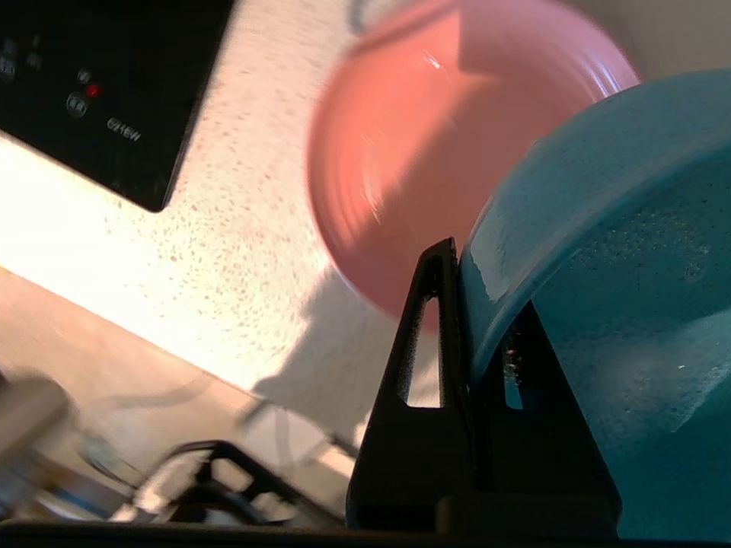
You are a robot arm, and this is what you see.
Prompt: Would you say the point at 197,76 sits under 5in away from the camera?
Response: no

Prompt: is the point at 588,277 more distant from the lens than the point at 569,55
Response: no

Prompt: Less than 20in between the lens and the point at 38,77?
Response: yes

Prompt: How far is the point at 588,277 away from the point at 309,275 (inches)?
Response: approx. 8.9in

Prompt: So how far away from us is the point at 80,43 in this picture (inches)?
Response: approx. 12.6in

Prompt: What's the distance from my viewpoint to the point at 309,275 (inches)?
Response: approx. 13.9in

